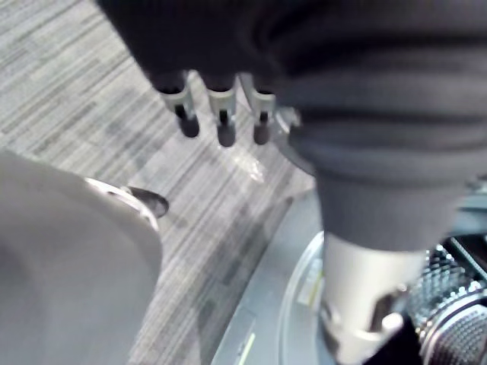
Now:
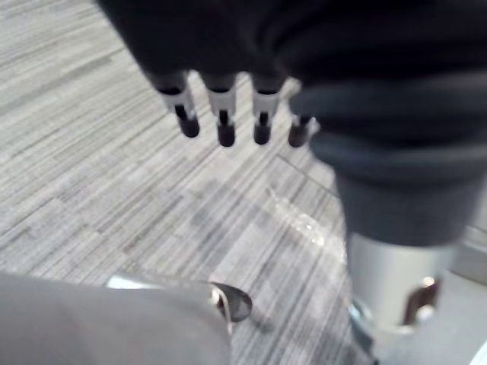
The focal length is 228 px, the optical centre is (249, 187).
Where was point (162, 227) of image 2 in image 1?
[74, 133]
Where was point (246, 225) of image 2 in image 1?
[166, 139]
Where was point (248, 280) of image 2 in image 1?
[166, 187]
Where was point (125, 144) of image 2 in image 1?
[25, 37]
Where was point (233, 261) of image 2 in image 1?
[152, 170]
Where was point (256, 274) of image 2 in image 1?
[175, 182]
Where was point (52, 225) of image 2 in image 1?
out of view
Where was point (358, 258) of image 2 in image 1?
moved
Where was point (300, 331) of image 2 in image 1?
[210, 226]
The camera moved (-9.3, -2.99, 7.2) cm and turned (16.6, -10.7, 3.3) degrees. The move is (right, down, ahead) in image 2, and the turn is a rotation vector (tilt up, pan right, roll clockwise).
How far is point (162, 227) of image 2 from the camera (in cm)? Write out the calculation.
Same point in image 1: (74, 133)
Lens distortion: small
Without the rotation = (74, 133) rotated by (-16.6, 10.7, -3.3) degrees = (136, 210)
Parallax in x = 136 - 162 = -26 px
Pixels from centre = 136 - 249 = -113 px
Depth = (focal length * move right - pixels from centre * move ahead) / parallax = (228 * (-9.3) - (-113) * 7.2) / (-26) = (-2120.4 - (-813.6)) / (-26) = -1306.8 / (-26) = 50.3 cm
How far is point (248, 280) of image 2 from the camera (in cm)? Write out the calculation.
Same point in image 1: (166, 187)
Lens distortion: small
Without the rotation = (166, 187) rotated by (-16.6, 10.7, -3.3) degrees = (211, 257)
Parallax in x = 211 - 248 = -37 px
Pixels from centre = 211 - 249 = -38 px
Depth = (focal length * move right - pixels from centre * move ahead) / parallax = (228 * (-9.3) - (-38) * 7.2) / (-37) = (-2120.4 - (-273.6)) / (-37) = -1846.8 / (-37) = 49.9 cm
